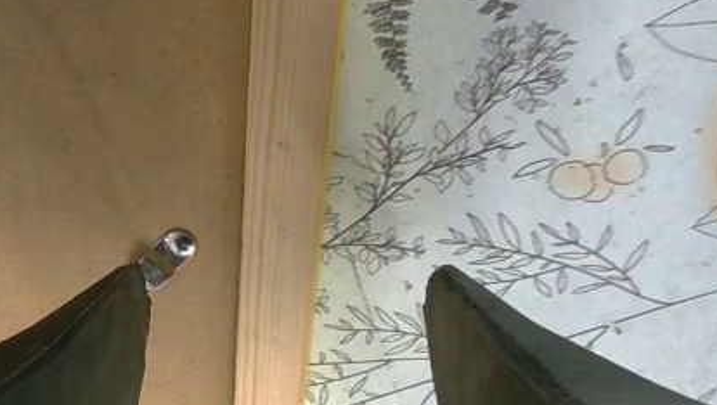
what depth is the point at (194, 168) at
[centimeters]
15.9 centimeters
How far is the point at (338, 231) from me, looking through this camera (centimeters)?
16.8 centimeters
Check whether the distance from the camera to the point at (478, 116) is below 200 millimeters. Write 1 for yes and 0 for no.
1
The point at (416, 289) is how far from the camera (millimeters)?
175 millimeters
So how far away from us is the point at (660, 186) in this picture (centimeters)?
15.9 centimeters
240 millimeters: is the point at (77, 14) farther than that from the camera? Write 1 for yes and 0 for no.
0
